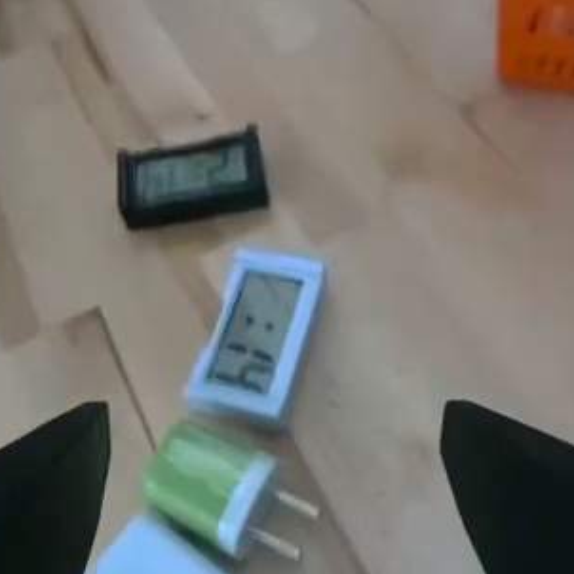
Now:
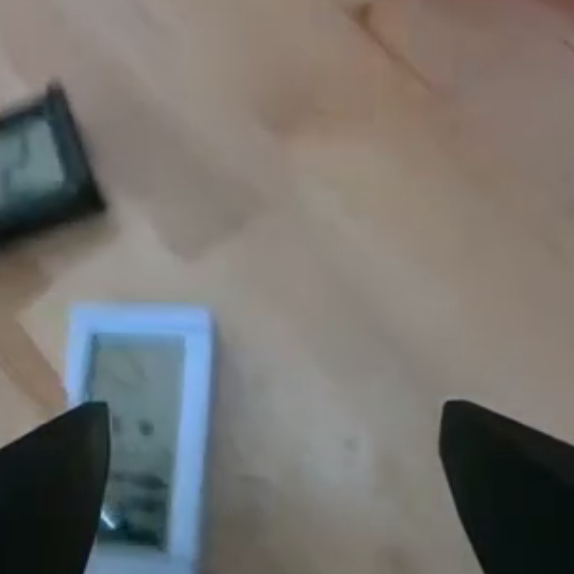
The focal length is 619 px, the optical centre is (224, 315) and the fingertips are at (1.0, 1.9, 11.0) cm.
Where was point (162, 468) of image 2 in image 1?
[273, 351]
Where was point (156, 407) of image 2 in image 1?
[278, 316]
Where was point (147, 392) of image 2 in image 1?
[274, 305]
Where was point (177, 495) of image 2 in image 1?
[279, 368]
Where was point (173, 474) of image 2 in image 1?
[279, 357]
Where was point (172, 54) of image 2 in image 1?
[330, 119]
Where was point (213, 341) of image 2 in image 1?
[322, 285]
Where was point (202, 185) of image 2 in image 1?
[334, 200]
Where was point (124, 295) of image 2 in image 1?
[270, 257]
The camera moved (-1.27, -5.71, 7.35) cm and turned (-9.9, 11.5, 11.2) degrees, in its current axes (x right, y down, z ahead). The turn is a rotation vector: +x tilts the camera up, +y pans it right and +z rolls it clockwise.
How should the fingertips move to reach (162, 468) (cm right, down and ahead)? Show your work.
In image 1: (273, 351)
Lens distortion: small
Corrected for the turn = (273, 351) rotated by (9.9, -11.5, -11.2) degrees = (144, 246)
Shift in y = 246 - 468 = -222 px
Pixels from centre = 246 - 315 = -69 px
Depth = (focal length * move down - pixels from centre * move ahead) / shift = (619 * (-5.71) - (-69) * 7.35) / (-222) = (-3534.49 - (-507.15)) / (-222) = -3027.34 / (-222) = 13.6 cm
Right of the camera = (x - centre x) * depth / focal length = (162 - 224) * 13.6 / 619 = -1.4 cm
Down from the camera = (y - centre y) * depth / focal length = (468 - 315) * 13.6 / 619 = 3.4 cm
From the fingertips = (right, down, depth) - fingertips = (-1.4, 3.4, 13.6) - (1.0, 1.9, 11.0) = (-2.4, 1.5, 2.6) cm
Would the fingertips close on that exact spot? no
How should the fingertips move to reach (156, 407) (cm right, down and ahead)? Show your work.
In image 1: (278, 316)
Lens distortion: small
Corrected for the turn = (278, 316) rotated by (9.9, -11.5, -11.2) degrees = (142, 210)
Shift in y = 210 - 407 = -197 px
Pixels from centre = 210 - 315 = -105 px
Depth = (focal length * move down - pixels from centre * move ahead) / shift = (619 * (-5.71) - (-105) * 7.35) / (-197) = (-3534.49 - (-771.75)) / (-197) = -2762.74 / (-197) = 14.0 cm
Right of the camera = (x - centre x) * depth / focal length = (156 - 224) * 14.0 / 619 = -1.5 cm
Down from the camera = (y - centre y) * depth / focal length = (407 - 315) * 14.0 / 619 = 2.1 cm
From the fingertips = (right, down, depth) - fingertips = (-1.5, 2.1, 14.0) - (1.0, 1.9, 11.0) = (-2.5, 0.2, 3.0) cm
Would the fingertips close on that exact spot? no
